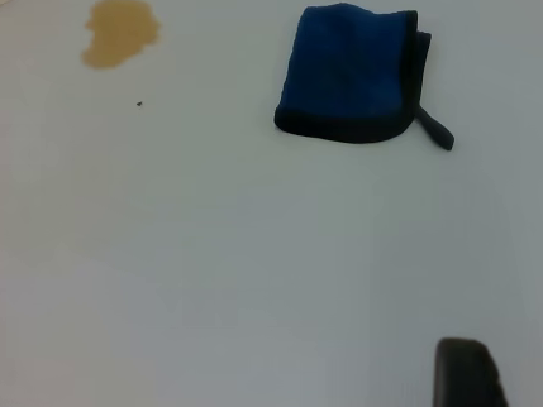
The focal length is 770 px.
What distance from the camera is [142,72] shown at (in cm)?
61.8

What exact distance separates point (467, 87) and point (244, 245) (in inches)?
8.50

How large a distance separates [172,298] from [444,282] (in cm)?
18.1

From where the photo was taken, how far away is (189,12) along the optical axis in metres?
0.65

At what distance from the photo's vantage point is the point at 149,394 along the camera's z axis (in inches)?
19.11

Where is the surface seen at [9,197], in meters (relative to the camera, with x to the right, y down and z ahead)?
(-0.187, -0.004, 0.565)

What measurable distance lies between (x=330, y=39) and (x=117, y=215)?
0.21 m

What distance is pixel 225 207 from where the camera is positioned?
549 millimetres

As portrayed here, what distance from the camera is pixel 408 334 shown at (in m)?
0.49

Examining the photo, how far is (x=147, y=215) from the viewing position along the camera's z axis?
1.807 ft

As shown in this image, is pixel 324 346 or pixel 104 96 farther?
pixel 104 96

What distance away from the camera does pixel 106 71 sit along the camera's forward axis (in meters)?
0.62

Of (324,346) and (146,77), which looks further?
(146,77)

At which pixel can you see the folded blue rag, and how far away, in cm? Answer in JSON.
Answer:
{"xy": [349, 75], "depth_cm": 58.0}

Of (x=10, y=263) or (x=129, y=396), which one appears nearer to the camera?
(x=129, y=396)

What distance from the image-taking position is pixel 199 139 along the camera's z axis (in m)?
0.58

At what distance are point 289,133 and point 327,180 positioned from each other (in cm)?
5.1

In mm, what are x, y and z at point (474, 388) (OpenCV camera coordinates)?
(28, 25, 105)

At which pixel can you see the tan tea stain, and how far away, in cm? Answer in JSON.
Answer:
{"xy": [119, 30], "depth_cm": 64.1}
